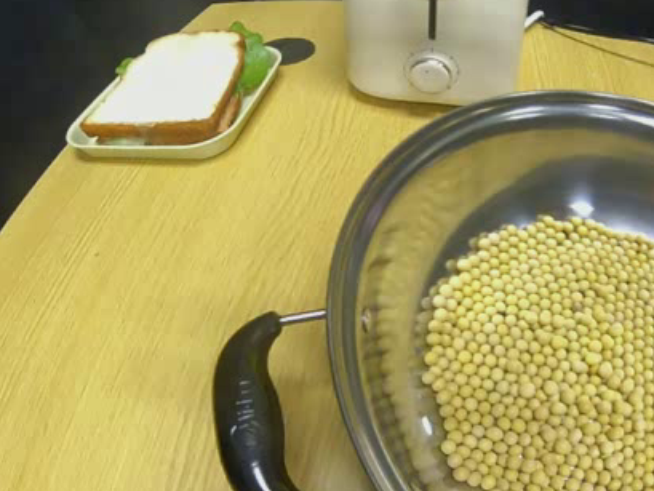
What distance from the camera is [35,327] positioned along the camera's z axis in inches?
9.29

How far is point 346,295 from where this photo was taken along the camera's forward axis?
0.162 meters

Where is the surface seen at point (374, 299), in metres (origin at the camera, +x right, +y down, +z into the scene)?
(0.017, 0.022, 0.183)

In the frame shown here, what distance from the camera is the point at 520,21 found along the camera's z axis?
0.272 meters

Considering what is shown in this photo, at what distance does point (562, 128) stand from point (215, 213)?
19.0 cm

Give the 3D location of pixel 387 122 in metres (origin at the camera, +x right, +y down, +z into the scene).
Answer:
(0.039, -0.094, 0.331)

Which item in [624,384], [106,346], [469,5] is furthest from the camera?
[469,5]

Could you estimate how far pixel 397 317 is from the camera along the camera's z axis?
0.199m

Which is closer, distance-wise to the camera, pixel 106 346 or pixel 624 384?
pixel 624 384

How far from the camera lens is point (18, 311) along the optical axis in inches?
9.61

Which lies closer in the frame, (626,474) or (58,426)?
(626,474)

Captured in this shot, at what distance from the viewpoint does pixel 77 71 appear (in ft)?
1.795

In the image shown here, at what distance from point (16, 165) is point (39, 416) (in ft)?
1.451

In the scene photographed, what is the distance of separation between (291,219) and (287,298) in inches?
2.19

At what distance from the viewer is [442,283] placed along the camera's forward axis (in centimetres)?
22.6

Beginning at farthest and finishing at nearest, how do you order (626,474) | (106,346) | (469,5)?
(469,5) → (106,346) → (626,474)

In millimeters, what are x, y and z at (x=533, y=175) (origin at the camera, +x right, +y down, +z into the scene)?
(103, -43, 242)

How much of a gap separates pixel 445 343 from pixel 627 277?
105mm

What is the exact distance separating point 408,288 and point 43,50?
55.2 centimetres

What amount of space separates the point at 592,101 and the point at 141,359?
26.1 cm

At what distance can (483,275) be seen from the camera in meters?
0.229

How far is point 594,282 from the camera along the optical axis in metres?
0.223

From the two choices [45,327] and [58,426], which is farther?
[45,327]
